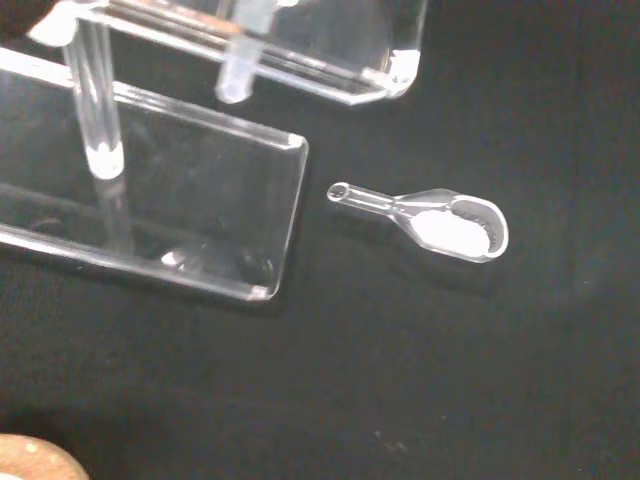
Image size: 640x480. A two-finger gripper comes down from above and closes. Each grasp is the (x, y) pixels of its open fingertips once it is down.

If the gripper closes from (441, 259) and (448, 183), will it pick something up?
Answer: Yes

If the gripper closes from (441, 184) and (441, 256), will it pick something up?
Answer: Yes

